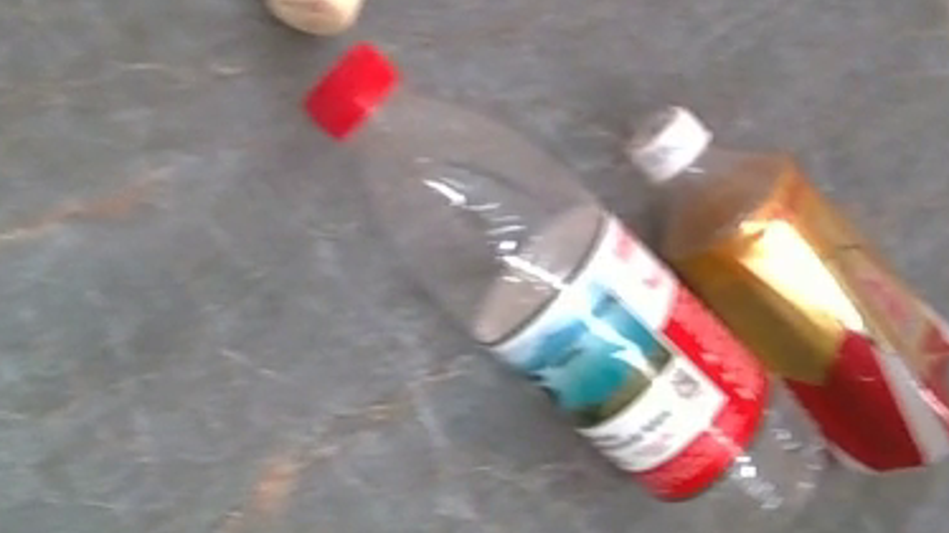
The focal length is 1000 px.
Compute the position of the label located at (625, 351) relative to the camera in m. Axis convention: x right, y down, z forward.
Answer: 0.056, 0.043, 0.331
